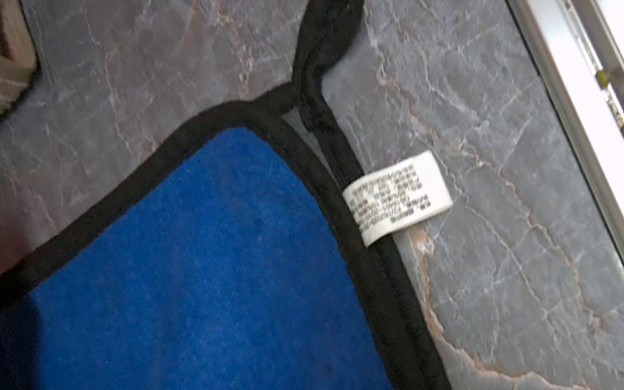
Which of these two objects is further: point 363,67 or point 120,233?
point 120,233

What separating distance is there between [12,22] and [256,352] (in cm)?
19.6

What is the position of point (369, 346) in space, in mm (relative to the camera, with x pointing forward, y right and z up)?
(140, 19, -48)

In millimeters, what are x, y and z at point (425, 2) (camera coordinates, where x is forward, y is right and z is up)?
(155, 41, 64)

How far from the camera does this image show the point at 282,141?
6.65 inches

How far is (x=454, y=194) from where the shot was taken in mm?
137

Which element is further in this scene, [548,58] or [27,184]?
[27,184]

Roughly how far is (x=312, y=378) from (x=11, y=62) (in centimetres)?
19.5

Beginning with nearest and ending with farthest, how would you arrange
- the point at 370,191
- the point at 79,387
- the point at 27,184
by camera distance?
the point at 370,191 → the point at 79,387 → the point at 27,184

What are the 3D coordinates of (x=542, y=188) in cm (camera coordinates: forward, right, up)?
(12.3, 7.2, 0.3)

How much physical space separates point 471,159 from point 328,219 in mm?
53

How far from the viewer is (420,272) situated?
0.138m

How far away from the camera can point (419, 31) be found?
154mm

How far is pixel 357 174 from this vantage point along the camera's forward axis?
15.4 cm

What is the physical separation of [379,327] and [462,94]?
0.260ft

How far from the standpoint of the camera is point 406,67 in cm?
15.4

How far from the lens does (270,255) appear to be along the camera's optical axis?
0.165 meters

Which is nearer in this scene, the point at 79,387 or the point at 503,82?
the point at 503,82

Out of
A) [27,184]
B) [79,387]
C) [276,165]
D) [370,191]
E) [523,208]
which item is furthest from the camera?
[27,184]

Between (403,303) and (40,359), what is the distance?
16.6 cm

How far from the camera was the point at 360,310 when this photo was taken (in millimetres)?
144

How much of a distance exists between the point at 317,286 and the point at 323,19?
9.3cm

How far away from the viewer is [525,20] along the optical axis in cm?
13.6
